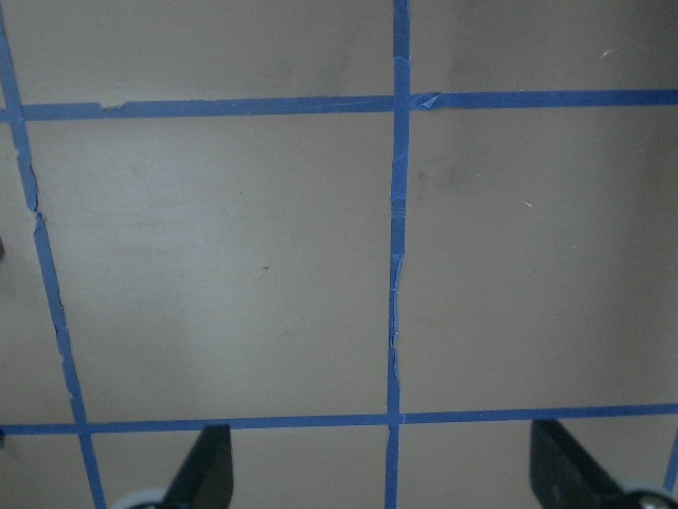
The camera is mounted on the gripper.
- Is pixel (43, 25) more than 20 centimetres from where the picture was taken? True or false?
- true
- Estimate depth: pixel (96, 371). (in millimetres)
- 367 millimetres
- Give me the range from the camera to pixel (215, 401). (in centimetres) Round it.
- 38 centimetres
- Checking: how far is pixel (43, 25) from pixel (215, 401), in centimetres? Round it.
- 28 centimetres
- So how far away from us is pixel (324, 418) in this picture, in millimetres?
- 386 millimetres
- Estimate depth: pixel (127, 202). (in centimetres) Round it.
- 33 centimetres
